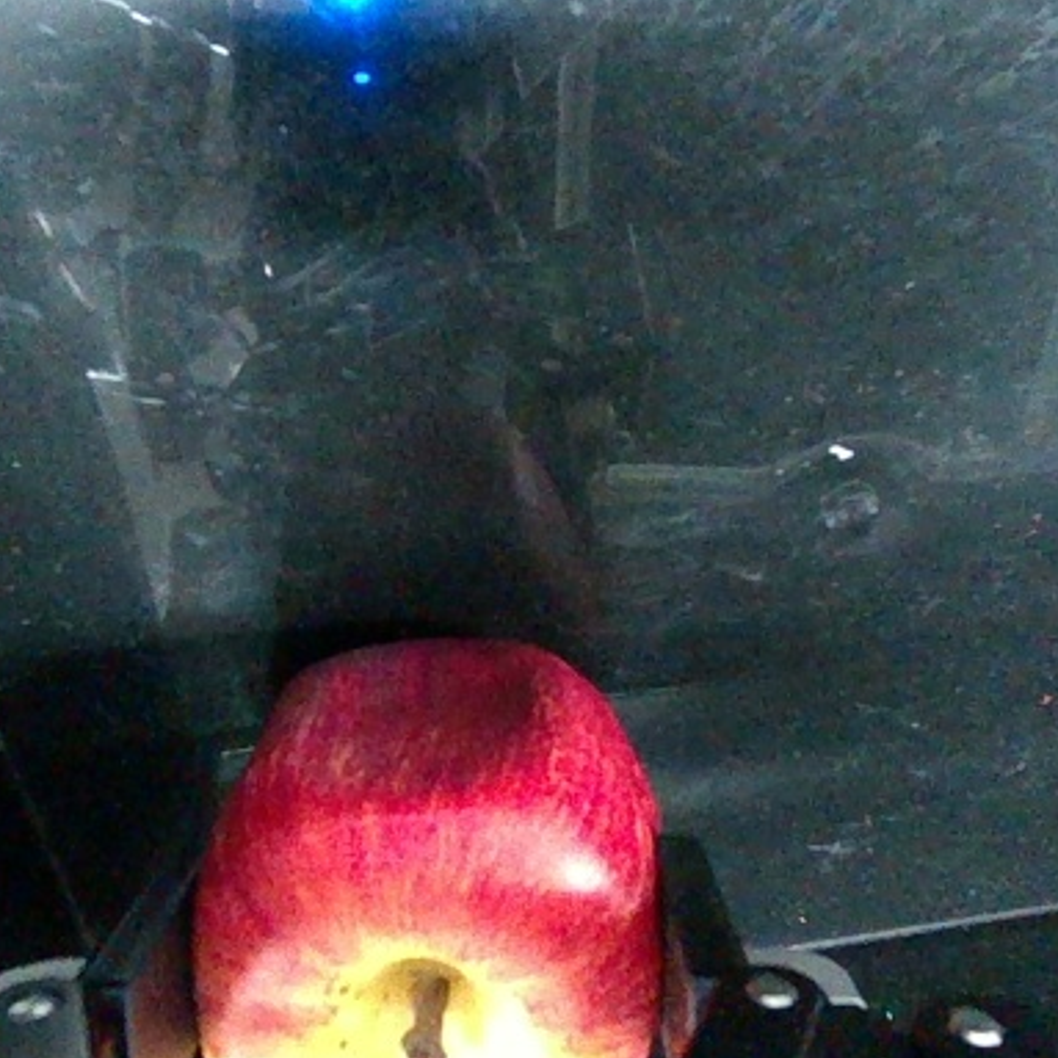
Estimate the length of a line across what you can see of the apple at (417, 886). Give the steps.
Actual size ~ 5.8 cm
Edges: (200, 886), (656, 886)
Apparent size = 656 - 200 = 456 px
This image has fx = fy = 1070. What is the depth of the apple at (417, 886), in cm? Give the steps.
Distance from the camera = focal length * actual size / apparent size = 1070 * 5.8 / 456 = 13.6 cm
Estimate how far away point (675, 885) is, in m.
0.14
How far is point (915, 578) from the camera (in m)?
0.19
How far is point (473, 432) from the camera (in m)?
0.17
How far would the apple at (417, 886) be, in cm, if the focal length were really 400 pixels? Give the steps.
Distance from the camera = focal length * actual size / apparent size = 400 * 5.8 / 456 = 5.1 cm
